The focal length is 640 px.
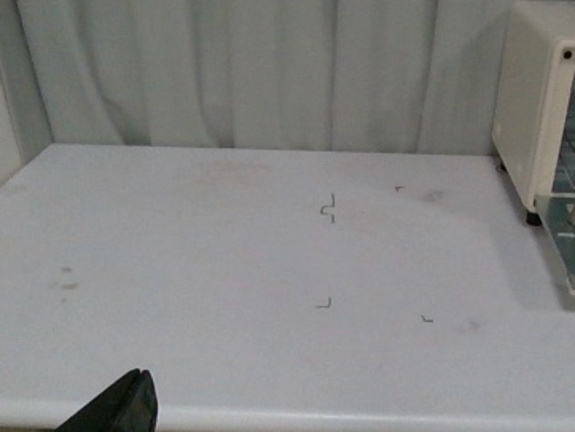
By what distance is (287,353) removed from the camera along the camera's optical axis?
0.491m

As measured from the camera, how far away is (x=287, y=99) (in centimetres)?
80.8

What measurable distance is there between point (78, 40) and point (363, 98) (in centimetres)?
35.3

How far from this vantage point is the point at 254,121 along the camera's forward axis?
2.716ft

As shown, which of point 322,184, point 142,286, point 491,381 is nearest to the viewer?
point 491,381

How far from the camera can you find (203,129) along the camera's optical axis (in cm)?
83.9

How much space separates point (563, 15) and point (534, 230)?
225 mm

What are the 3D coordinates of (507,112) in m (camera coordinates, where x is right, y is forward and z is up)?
(0.249, 0.706, 0.117)

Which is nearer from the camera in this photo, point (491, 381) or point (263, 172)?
point (491, 381)

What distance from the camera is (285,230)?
0.656 m

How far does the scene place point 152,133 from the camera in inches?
33.44

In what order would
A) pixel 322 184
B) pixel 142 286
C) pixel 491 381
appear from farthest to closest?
pixel 322 184 > pixel 142 286 > pixel 491 381

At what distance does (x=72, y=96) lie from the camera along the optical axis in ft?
2.748

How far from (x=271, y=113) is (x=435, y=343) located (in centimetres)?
42.2

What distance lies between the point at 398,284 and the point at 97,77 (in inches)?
19.16

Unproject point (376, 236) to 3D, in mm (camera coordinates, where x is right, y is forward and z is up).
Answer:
(91, 638, -21)

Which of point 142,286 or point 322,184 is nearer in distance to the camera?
point 142,286

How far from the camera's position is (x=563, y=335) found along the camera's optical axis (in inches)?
19.50

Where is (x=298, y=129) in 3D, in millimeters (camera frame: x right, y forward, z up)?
(16, 827, 110)

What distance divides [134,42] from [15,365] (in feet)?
1.469

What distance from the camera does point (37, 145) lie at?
2.795 feet

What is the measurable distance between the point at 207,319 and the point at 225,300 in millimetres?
29

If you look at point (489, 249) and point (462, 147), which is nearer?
point (489, 249)
